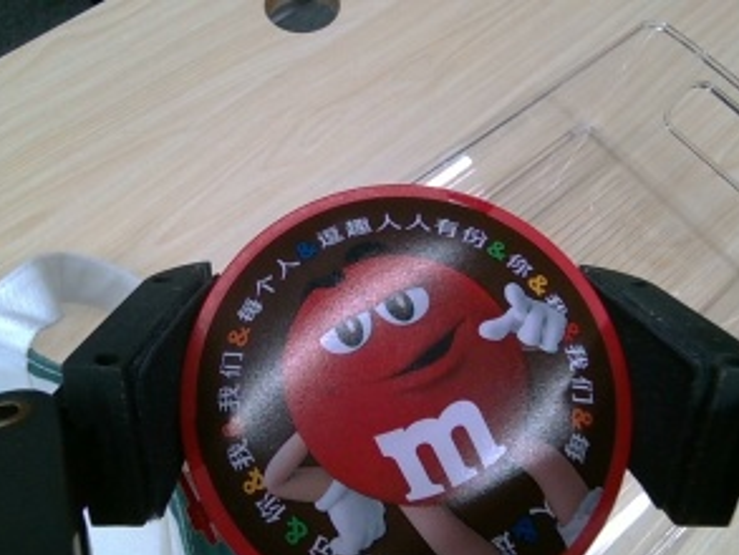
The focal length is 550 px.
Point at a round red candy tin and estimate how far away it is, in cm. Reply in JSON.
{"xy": [404, 402], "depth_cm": 8.1}
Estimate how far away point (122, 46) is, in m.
0.342
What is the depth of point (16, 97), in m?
0.325
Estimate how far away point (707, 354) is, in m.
0.073
